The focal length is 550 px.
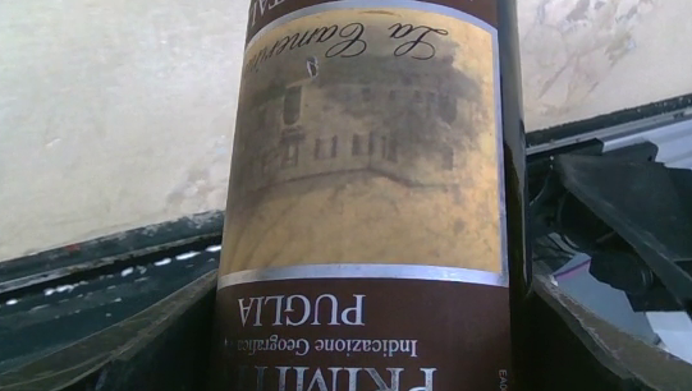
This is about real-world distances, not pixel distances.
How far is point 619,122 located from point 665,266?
29.8cm

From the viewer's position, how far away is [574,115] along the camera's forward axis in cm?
43.8

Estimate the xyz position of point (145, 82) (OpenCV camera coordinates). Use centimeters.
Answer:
(-10.0, -5.7, 29.0)

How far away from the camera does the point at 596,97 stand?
437 millimetres

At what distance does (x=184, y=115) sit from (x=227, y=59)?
1.51 inches

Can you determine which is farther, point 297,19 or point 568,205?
point 568,205

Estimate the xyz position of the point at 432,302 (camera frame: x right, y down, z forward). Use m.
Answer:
(0.016, 0.019, 0.096)

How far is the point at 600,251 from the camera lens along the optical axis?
408 mm

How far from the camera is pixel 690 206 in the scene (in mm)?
223

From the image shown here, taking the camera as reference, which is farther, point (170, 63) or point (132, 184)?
point (132, 184)

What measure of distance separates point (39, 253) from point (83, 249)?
0.070 ft

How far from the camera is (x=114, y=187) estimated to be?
31.6 centimetres

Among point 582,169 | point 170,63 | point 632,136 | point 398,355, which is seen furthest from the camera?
point 632,136

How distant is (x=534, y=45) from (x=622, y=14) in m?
0.09

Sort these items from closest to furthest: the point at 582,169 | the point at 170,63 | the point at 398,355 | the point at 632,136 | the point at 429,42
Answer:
the point at 398,355 < the point at 429,42 < the point at 582,169 < the point at 170,63 < the point at 632,136

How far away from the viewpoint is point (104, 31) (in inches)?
10.61

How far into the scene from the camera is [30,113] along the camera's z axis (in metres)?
0.28

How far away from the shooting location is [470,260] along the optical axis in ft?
0.34

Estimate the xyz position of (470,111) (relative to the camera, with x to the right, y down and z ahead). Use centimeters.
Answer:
(2.6, -1.7, 11.2)

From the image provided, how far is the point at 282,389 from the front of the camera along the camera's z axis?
0.310ft

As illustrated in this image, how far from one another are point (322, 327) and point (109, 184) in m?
0.25

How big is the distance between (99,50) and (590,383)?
26.3 centimetres

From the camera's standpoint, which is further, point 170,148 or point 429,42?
point 170,148
